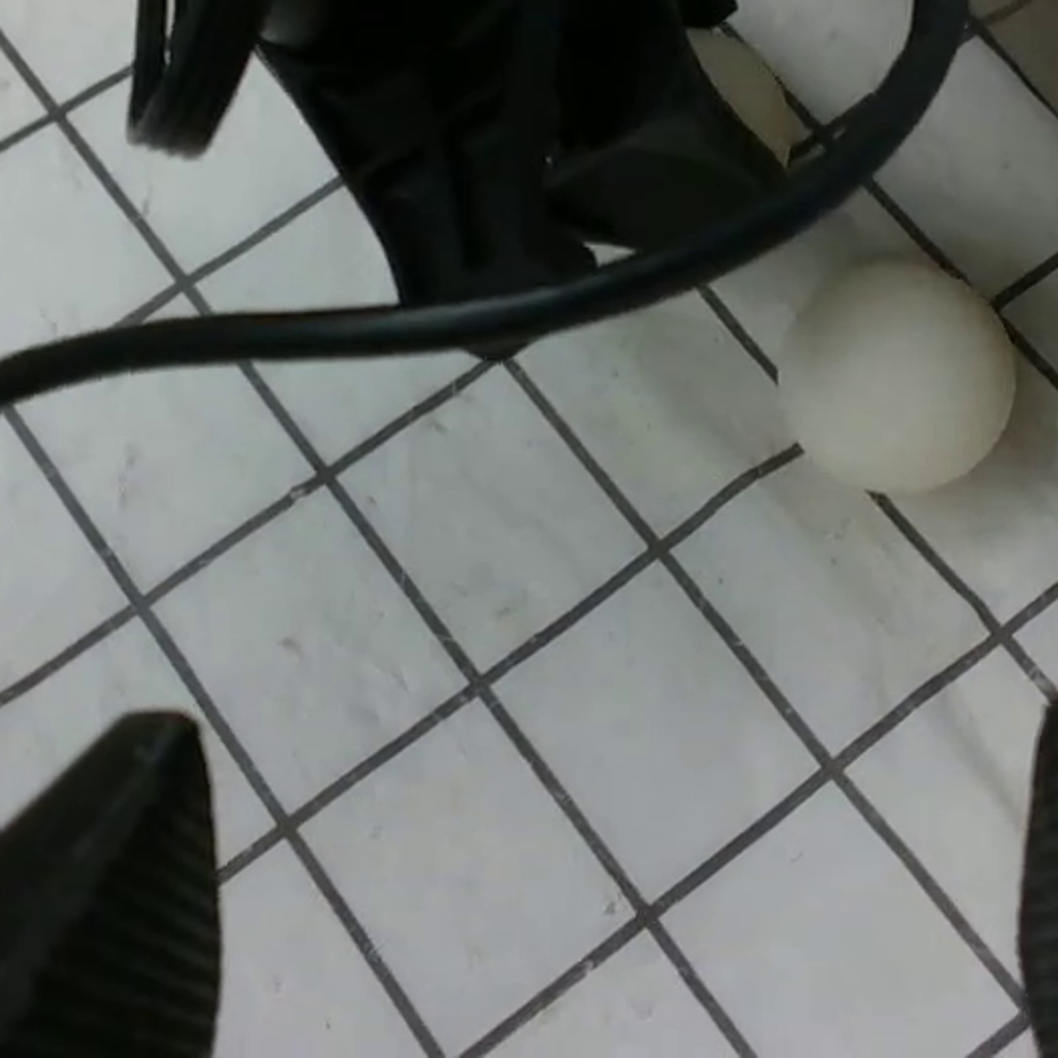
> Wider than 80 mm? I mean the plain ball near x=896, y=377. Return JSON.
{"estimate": false}
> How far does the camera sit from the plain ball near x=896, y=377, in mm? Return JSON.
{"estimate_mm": 303}
